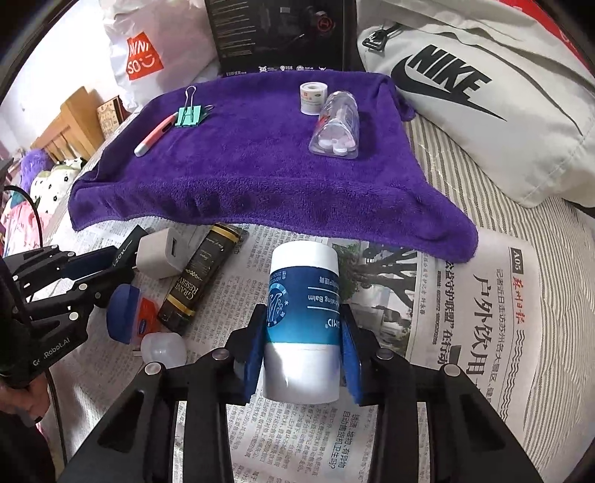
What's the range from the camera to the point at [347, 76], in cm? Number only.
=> 20.7
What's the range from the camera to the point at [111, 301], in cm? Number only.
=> 10.0
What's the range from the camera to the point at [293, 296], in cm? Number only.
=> 9.6
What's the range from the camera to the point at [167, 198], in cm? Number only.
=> 14.0
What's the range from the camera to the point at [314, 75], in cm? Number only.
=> 21.4
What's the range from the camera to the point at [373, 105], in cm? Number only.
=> 19.9
